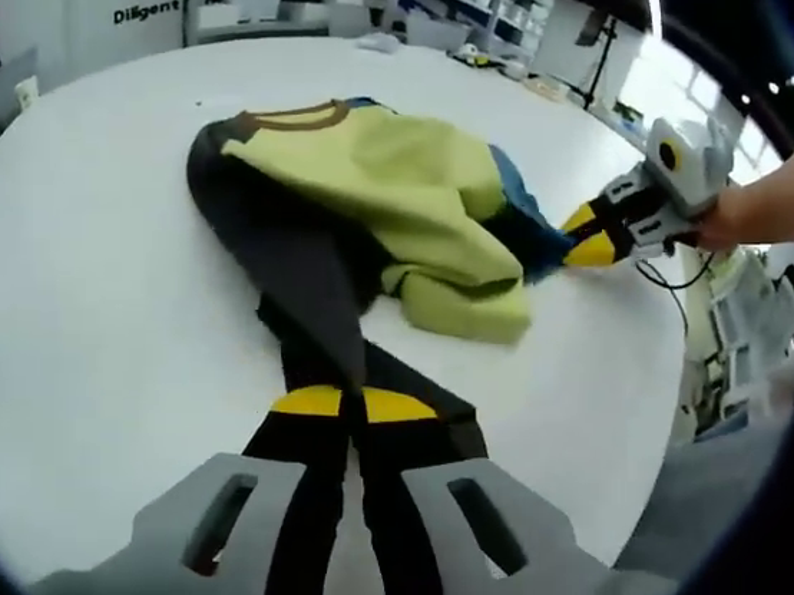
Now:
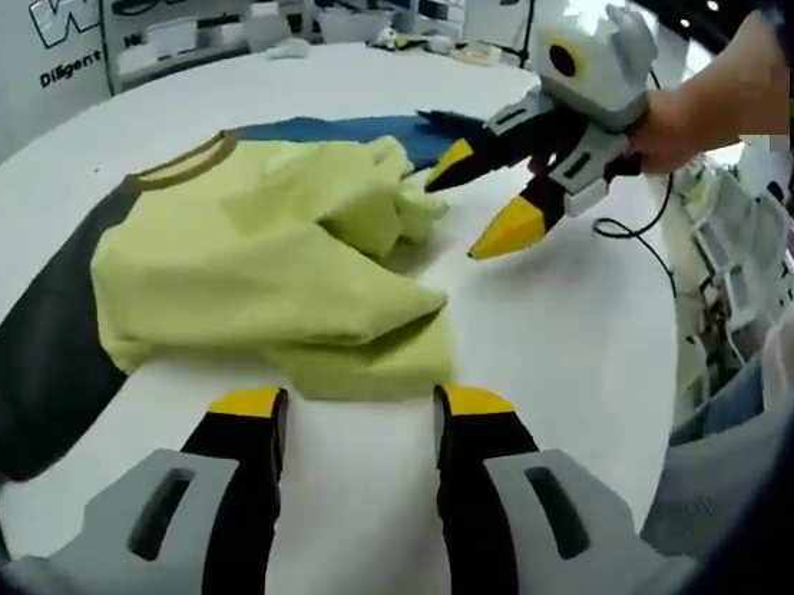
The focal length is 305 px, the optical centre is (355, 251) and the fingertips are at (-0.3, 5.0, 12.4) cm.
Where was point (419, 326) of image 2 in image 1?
[506, 286]
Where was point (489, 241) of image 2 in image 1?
[576, 254]
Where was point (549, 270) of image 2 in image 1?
[603, 285]
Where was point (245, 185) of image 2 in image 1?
[369, 146]
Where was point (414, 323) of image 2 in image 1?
[506, 282]
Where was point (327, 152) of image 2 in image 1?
[449, 135]
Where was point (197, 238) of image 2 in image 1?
[329, 178]
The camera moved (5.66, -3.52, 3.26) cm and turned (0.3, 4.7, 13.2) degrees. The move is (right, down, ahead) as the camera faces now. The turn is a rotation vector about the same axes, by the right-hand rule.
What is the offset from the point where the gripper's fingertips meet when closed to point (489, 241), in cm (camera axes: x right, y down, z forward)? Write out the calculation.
In image 1: (576, 254)
Lens distortion: too large to triangulate
Estimated depth ~ 16.3 cm
Right of the camera ~ 7.7 cm
Down from the camera ~ -0.6 cm
From the fingertips = (right, down, depth) - fingertips = (7.7, -0.6, 16.3) - (-0.3, 5.0, 12.4) = (8.0, -5.6, 3.9) cm
If I closed now, would that point be between the fingertips? no
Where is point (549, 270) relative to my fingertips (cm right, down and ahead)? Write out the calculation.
In image 1: (603, 285)
Lens distortion: too large to triangulate
Estimated depth ~ 19.6 cm
Right of the camera ~ 14.7 cm
Down from the camera ~ 1.4 cm
From the fingertips = (right, down, depth) - fingertips = (14.7, 1.4, 19.6) - (-0.3, 5.0, 12.4) = (15.0, -3.6, 7.2) cm
If I closed now, would that point be between the fingertips? no
